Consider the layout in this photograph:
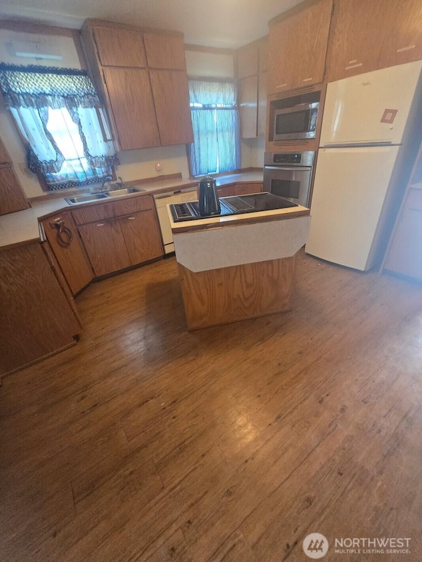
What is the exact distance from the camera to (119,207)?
2465 millimetres

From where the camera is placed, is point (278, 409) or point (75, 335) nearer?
point (278, 409)

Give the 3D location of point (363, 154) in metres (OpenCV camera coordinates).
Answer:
(1.34, -1.11, 1.97)

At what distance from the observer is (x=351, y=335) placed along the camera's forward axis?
65.9 inches

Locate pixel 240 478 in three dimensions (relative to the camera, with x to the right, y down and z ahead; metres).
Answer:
(0.14, 0.90, 1.02)

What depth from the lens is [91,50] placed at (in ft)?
7.41

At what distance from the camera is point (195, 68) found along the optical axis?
3.02 metres

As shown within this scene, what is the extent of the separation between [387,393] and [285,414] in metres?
0.62

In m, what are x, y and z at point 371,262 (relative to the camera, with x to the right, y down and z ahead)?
(1.69, -0.20, 2.35)

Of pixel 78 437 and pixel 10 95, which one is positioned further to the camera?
pixel 10 95

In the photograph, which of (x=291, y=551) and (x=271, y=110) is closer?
(x=291, y=551)

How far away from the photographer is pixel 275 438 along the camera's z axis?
115 centimetres

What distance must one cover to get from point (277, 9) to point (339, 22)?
0.76 m

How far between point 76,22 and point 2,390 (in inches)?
131

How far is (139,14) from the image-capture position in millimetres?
2124

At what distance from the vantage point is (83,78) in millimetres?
2411

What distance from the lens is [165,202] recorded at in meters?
2.74

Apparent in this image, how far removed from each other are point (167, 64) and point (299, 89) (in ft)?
5.02

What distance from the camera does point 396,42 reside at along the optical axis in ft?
5.30

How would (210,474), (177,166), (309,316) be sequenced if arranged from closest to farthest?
(210,474), (309,316), (177,166)

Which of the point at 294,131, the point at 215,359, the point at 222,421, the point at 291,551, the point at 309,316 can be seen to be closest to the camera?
the point at 291,551

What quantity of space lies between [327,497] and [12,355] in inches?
79.3

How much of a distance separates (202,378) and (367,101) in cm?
251
